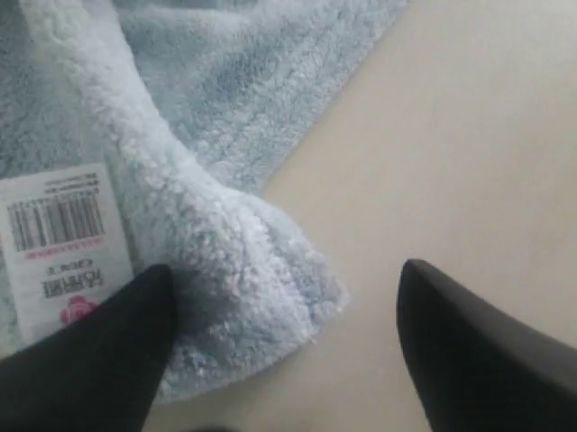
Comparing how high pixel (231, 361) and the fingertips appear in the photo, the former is lower.
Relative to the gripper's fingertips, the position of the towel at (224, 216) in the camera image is higher.
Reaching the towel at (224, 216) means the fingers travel 0.7 inches to the left, 1.0 inches up and 0.3 inches forward.
